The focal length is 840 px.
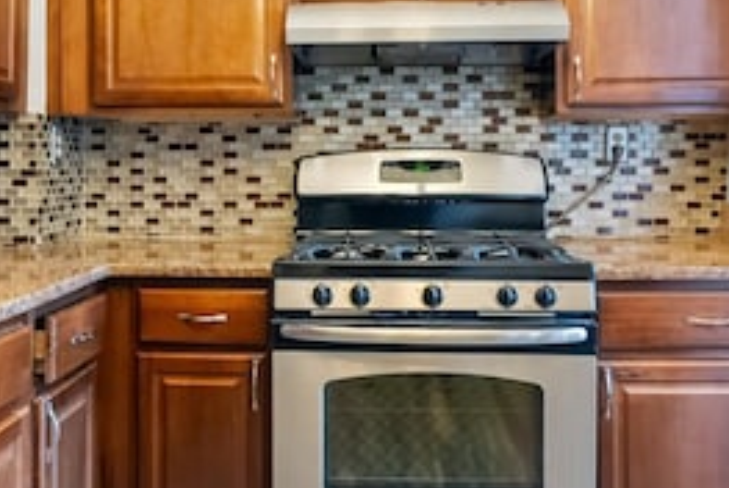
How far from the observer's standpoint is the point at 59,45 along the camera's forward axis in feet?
8.06

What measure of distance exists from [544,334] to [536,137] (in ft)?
2.97

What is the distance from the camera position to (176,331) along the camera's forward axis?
2188 mm

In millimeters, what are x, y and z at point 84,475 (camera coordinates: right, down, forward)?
(-699, 571, 2108)

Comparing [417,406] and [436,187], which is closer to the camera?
[417,406]

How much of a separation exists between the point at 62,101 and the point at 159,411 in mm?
977

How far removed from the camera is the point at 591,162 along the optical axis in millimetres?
2761

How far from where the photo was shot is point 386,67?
8.92 feet

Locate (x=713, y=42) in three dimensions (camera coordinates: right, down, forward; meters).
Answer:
(1.01, -0.59, 2.44)

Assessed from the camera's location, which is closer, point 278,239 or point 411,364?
point 411,364

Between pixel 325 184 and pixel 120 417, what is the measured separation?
2.97ft

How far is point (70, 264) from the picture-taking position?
2.09m

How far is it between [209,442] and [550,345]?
903 millimetres

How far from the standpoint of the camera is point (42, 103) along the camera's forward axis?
246 cm

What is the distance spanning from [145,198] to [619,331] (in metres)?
1.54

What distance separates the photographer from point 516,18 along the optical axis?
230cm

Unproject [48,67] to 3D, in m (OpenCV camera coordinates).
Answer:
(-0.94, -0.53, 2.45)

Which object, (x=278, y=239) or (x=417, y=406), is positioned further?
(x=278, y=239)

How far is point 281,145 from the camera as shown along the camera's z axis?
274 centimetres

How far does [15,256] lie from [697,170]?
83.4 inches

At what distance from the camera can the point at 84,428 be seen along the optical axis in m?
2.09
